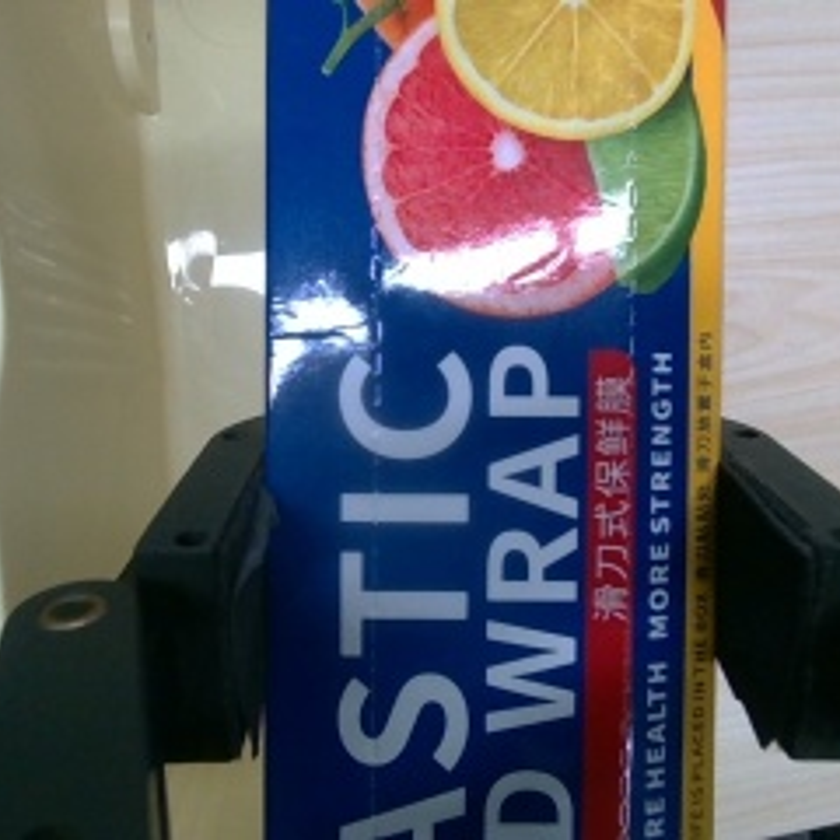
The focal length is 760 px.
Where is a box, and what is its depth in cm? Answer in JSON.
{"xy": [495, 166], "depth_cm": 8.6}
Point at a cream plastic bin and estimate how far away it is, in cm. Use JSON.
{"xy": [78, 103], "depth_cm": 25.6}
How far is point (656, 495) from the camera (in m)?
0.09
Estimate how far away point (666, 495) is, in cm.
8.6
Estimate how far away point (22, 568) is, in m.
0.18
